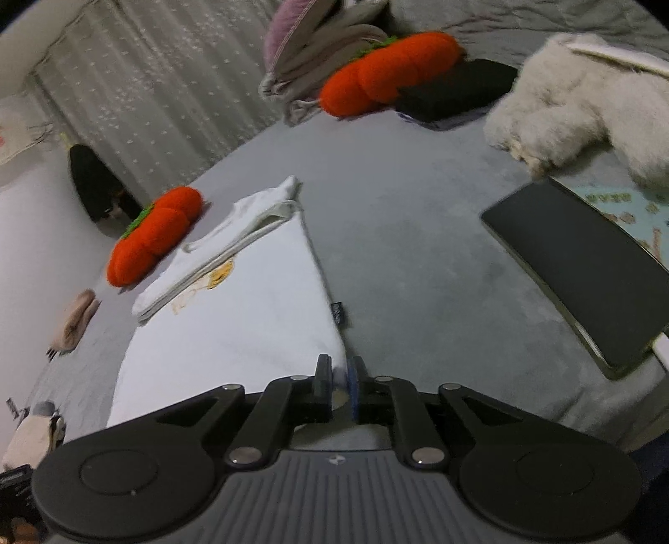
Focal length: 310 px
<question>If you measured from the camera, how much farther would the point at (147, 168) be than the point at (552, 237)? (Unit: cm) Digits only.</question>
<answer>211</answer>
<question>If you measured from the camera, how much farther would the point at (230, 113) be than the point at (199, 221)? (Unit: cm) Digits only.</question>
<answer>141</answer>
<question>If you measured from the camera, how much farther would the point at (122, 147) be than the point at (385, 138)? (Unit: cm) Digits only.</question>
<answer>164</answer>
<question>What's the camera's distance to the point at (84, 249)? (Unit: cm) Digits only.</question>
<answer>203</answer>
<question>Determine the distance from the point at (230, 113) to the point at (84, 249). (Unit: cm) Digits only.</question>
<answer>171</answer>
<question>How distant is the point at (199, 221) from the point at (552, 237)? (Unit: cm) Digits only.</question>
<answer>78</answer>
